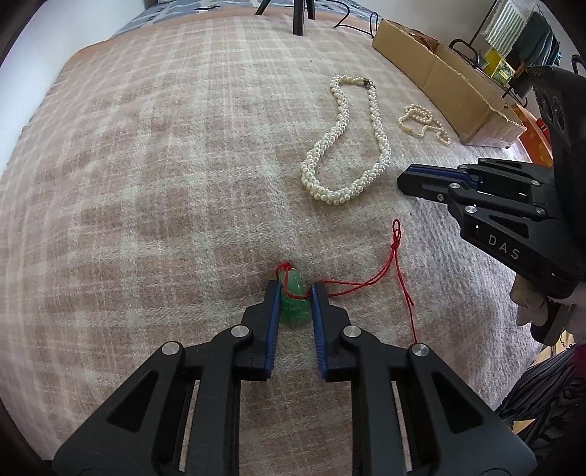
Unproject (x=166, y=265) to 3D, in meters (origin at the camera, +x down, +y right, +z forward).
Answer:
(0.019, -0.070, 0.109)

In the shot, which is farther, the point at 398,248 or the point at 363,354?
the point at 398,248

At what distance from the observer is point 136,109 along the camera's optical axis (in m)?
0.145

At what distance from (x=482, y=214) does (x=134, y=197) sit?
0.205 metres

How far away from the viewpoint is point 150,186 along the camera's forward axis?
0.123 metres

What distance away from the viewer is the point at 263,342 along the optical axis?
0.244 feet

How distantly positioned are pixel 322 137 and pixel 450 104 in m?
0.193

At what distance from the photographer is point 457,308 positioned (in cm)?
12.5

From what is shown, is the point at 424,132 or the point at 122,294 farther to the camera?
the point at 424,132

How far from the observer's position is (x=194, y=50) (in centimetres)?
19.5

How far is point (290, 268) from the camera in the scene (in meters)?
0.120

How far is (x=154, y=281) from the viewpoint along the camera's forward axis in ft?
0.344

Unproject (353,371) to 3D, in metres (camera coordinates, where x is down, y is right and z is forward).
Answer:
(0.047, 0.020, 0.064)

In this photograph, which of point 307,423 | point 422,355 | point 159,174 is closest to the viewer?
point 422,355

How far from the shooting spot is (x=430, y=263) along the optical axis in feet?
0.441

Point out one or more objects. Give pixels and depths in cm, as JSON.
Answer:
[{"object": "green pendant", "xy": [293, 304], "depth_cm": 11.2}]

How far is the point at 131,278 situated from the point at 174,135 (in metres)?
0.105

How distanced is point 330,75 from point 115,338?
0.289m
